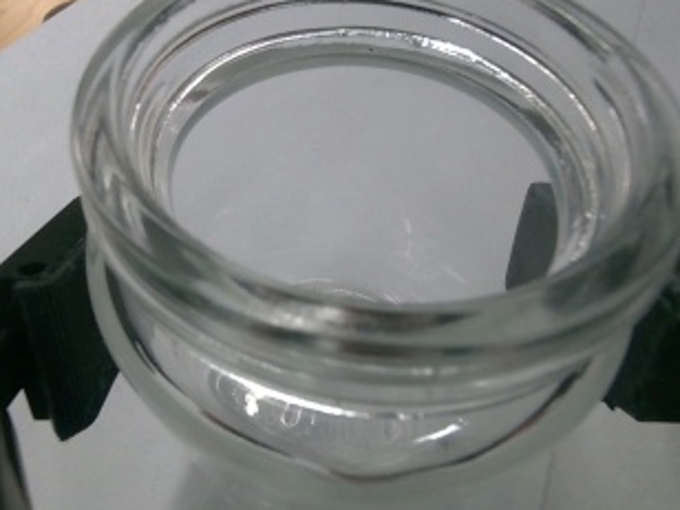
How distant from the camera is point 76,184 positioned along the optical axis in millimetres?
192

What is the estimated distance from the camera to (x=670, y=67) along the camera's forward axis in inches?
10.40

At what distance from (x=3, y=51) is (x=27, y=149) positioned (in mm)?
85

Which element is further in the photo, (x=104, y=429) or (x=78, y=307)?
(x=104, y=429)

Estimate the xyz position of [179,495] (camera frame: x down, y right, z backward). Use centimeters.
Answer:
(6.7, -4.4, -12.9)

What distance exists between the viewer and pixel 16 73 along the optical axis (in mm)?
233

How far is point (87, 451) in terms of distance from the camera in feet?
0.439

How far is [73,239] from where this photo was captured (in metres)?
0.079

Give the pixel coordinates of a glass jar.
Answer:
(385, 248)

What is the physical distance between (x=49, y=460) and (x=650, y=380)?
0.485 feet

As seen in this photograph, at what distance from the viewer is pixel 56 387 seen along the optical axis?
75 mm

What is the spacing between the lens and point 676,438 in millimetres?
148

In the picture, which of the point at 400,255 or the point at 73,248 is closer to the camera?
the point at 73,248

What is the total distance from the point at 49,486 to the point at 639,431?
6.76 inches

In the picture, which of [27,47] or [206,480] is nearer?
[206,480]

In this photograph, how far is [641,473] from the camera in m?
0.142

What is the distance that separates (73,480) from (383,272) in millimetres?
117

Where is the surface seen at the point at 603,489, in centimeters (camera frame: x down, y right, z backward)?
(6.5, 7.3, -13.8)
